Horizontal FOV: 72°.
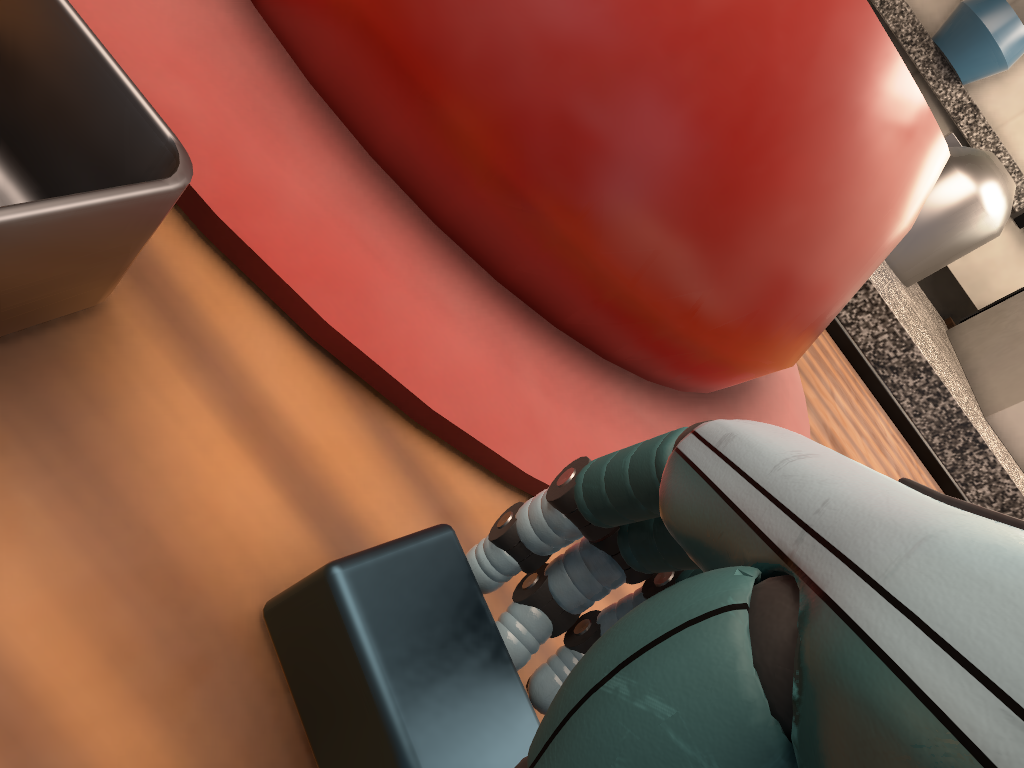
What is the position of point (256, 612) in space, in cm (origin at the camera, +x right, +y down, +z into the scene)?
(-5.4, 4.8, 14.9)

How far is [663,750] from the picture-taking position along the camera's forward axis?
73 millimetres

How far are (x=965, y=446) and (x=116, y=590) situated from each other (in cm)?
147.5

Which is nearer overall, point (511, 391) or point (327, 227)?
point (327, 227)

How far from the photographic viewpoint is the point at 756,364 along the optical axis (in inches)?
12.72

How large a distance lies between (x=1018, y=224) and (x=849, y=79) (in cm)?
179.8

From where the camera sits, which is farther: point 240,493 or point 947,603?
point 240,493

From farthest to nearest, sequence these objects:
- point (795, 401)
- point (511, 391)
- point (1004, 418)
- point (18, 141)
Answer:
1. point (1004, 418)
2. point (795, 401)
3. point (511, 391)
4. point (18, 141)

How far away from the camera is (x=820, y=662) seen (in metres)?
0.065

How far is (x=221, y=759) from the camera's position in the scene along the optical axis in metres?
0.130

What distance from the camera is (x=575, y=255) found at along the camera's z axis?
0.823ft

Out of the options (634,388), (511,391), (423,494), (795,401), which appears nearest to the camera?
(423,494)

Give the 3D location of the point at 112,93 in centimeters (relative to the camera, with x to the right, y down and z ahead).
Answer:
(-7.8, -5.7, 13.7)

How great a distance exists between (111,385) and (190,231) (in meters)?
0.056

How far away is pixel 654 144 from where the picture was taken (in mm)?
234

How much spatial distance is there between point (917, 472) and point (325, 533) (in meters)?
0.737

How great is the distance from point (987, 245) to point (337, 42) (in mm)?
2325

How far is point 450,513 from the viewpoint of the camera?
0.677 ft

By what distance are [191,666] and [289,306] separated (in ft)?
0.316

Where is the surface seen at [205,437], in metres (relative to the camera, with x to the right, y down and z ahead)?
(-0.070, 0.012, 0.161)

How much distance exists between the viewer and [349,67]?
0.232 meters

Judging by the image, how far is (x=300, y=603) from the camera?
140 millimetres
